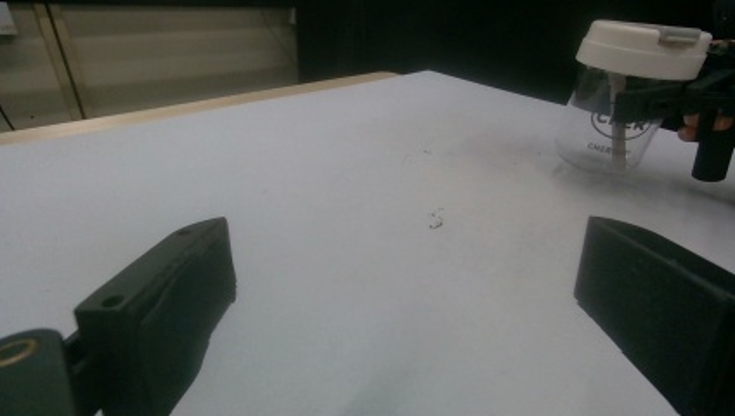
Q1. open gripper how much for the white lid?
A1. About 3.5 cm, judging by the image.

